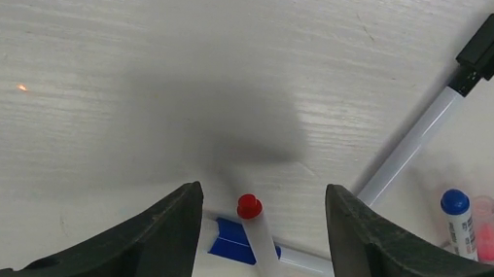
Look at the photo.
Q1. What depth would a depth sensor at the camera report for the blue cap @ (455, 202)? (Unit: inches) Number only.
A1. 6.3

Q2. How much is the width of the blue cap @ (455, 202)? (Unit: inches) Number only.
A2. 0.4

